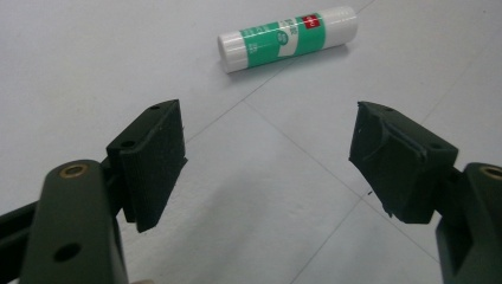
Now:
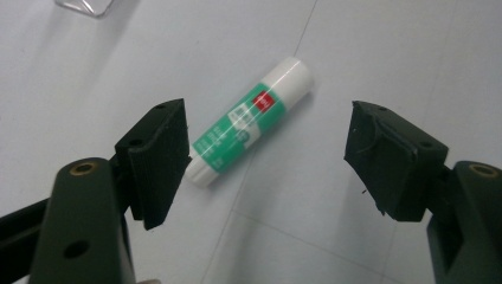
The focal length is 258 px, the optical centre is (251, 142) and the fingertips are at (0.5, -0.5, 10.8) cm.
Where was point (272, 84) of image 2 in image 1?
[323, 14]
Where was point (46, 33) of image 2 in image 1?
out of view
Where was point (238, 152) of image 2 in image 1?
[272, 52]
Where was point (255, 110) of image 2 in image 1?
[301, 25]
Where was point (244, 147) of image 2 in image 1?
[278, 51]
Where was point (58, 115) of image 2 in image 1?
out of view
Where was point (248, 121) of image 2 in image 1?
[292, 29]
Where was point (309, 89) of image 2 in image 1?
[347, 41]
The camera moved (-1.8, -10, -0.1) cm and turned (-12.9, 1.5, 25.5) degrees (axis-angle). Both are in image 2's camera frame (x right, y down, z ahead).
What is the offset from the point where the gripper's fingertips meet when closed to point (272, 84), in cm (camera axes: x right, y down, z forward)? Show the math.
Same point in image 1: (323, 14)
Lens distortion: small
Without the rotation = (323, 14) rotated by (12.9, -1.5, -25.5) degrees = (241, -88)
Parallax in y = -88 - 84 = -172 px
Pixels from centre = -88 - 142 = -230 px
Depth = (focal length * move down - pixels from centre * move ahead) / parallax = (258 * (-10) - (-230) * (-0.1)) / (-172) = (-2580 - 23) / (-172) = -2603 / (-172) = 15.1 cm
Right of the camera = (x - centre x) * depth / focal length = (272 - 251) * 15.1 / 258 = 1.2 cm
Down from the camera = (y - centre y) * depth / focal length = (84 - 142) * 15.1 / 258 = -3.4 cm
Offset = (right, down, depth) - fingertips = (1.2, -3.4, 15.1) - (0.5, -0.5, 10.8) = (0.7, -2.9, 4.3) cm
Would the fingertips close on that exact spot? no
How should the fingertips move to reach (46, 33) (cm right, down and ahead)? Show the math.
Same point in image 1: out of view, so can't triangulate
Depth by eye ~ 21.7 cm
Right of the camera ~ -17.4 cm
Down from the camera ~ -9.2 cm
Offset = (right, down, depth) - fingertips = (-17.4, -9.2, 21.7) - (0.5, -0.5, 10.8) = (-17.9, -8.7, 10.9) cm
Would the fingertips close on that exact spot? no
